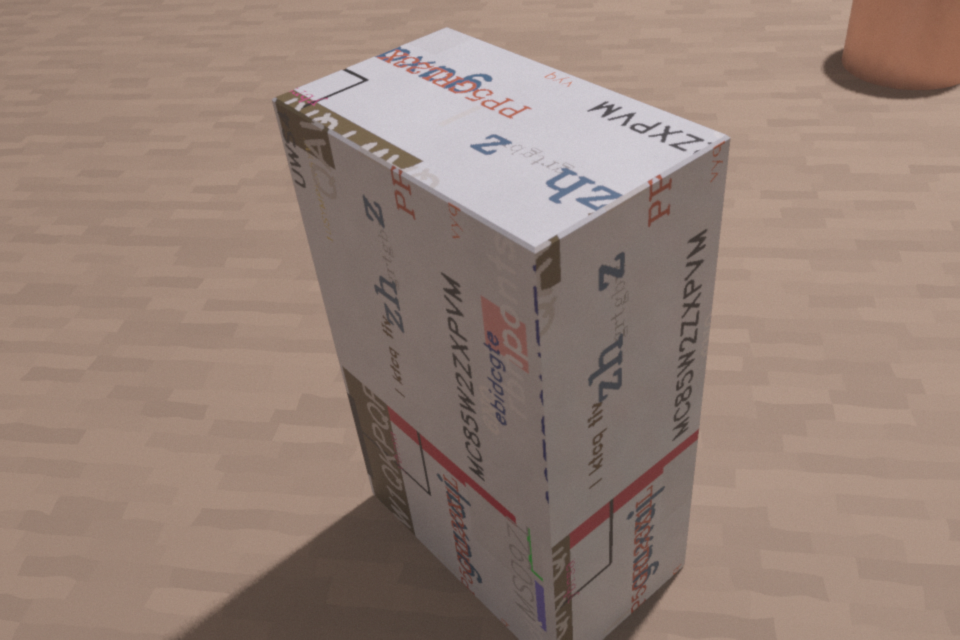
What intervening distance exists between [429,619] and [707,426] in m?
0.137

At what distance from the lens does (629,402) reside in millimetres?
227

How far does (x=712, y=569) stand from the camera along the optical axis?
30.7 cm

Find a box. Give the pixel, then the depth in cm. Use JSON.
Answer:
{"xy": [516, 315], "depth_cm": 19.1}

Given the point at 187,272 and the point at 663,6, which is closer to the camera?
the point at 187,272

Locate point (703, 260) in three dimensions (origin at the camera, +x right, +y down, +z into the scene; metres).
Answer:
(0.056, -0.015, 0.219)

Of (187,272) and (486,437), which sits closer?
(486,437)

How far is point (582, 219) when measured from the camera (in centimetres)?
18.0

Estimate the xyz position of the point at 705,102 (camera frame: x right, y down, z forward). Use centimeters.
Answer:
(14.6, -14.1, 57.1)

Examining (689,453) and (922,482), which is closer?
(689,453)

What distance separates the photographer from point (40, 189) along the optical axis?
1.832ft

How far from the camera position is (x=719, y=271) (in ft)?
1.427

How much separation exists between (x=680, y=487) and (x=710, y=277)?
3.16 inches

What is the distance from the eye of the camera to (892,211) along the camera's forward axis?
1.513 feet

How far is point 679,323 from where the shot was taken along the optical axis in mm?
226

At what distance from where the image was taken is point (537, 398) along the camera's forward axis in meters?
0.202

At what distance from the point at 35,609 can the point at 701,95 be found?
475mm

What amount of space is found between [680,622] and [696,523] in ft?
0.136
